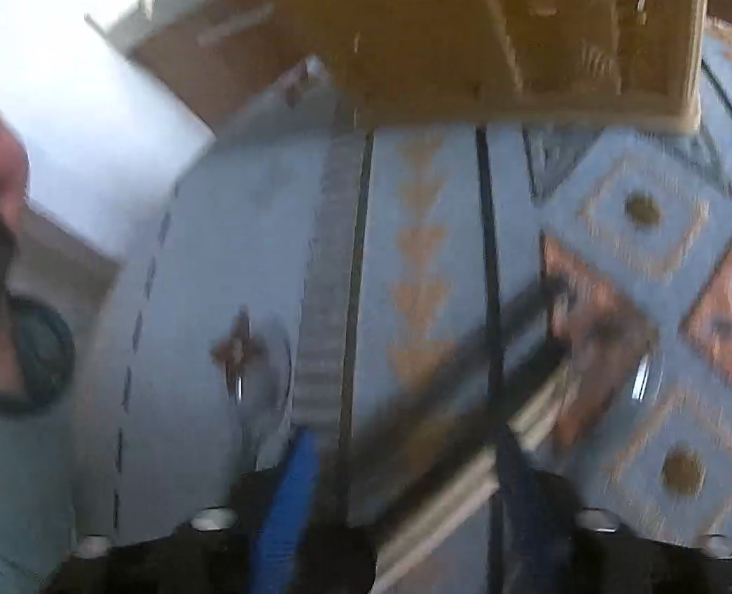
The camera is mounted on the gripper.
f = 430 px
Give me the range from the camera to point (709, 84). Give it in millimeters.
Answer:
148 mm.
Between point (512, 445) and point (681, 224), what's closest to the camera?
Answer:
Point (512, 445).
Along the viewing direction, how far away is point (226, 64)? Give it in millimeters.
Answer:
481 mm.
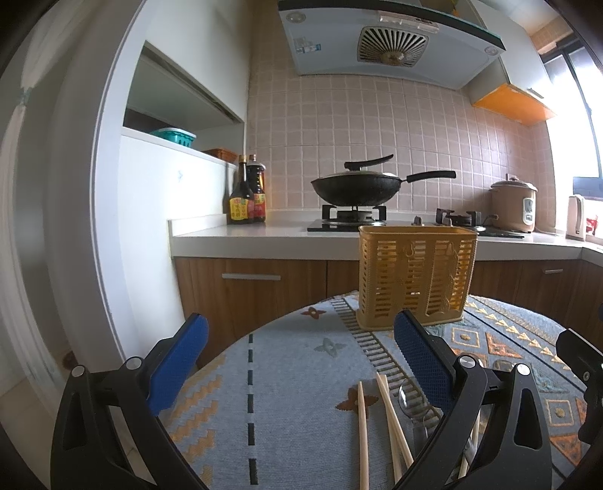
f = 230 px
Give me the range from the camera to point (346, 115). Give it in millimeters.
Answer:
966 mm.
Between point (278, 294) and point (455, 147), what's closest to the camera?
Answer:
Point (278, 294).
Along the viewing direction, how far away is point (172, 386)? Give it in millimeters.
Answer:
68 mm.
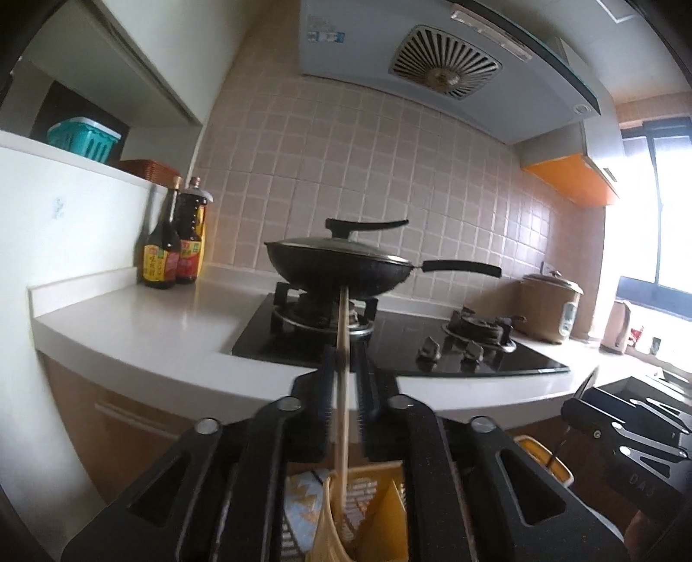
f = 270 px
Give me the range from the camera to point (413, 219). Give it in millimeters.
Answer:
860 mm.
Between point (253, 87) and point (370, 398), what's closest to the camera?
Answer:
Point (370, 398).
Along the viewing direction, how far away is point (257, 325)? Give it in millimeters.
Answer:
441 mm.
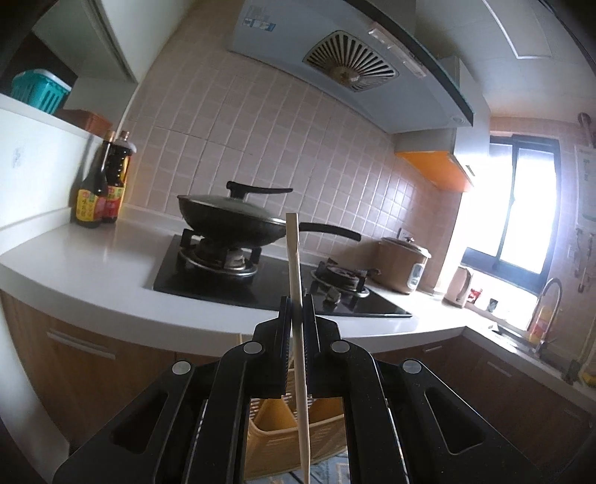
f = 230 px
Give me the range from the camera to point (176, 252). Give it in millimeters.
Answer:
534 mm.
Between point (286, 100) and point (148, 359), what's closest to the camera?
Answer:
Point (148, 359).
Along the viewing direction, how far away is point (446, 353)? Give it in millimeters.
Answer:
752 mm.
